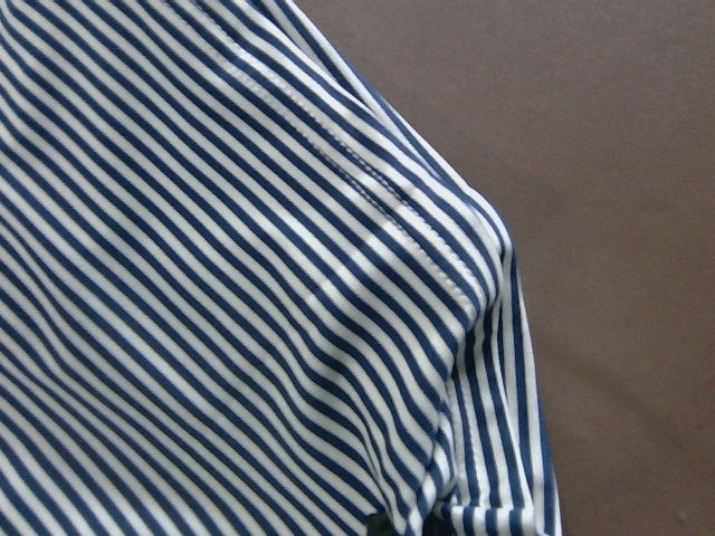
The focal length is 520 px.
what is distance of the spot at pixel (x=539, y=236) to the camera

About 0.167 m

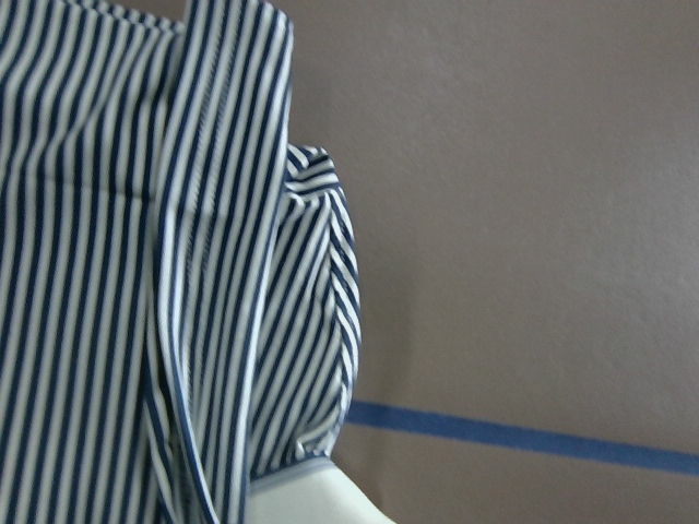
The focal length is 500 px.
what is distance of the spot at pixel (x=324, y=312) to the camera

About 0.201 m

